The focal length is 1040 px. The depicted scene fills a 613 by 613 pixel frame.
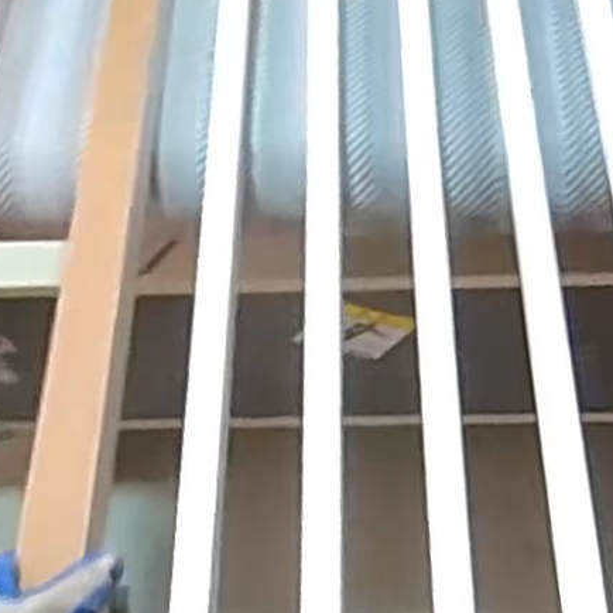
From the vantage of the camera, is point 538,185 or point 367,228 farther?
point 367,228

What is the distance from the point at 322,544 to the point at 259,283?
0.227m

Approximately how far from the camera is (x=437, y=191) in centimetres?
69.7

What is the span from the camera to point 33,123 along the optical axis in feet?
2.708

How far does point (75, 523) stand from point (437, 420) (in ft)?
0.696

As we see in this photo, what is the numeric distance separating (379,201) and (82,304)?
0.232 m

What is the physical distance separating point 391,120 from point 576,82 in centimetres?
14.9

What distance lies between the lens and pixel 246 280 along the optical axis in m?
0.753

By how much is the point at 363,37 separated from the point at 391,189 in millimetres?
136

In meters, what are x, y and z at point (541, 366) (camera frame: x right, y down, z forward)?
(0.144, 0.036, 0.638)

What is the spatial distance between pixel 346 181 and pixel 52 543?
1.046 feet

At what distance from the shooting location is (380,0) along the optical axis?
82.2 cm

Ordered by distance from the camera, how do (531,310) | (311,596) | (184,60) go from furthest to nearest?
(184,60) > (531,310) > (311,596)

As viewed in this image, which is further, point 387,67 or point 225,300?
point 387,67

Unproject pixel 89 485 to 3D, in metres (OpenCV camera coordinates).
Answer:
(-0.121, 0.099, 0.616)

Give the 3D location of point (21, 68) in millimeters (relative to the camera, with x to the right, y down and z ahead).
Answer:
(-230, -194, 842)

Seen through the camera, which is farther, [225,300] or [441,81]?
[441,81]

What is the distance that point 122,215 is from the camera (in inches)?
27.68

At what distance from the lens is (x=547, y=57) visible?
795 mm

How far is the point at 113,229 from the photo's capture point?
69.4cm

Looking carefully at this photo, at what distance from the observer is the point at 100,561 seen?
0.584m

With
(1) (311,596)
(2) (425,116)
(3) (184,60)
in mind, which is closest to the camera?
(1) (311,596)

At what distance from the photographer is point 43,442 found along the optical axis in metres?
0.625
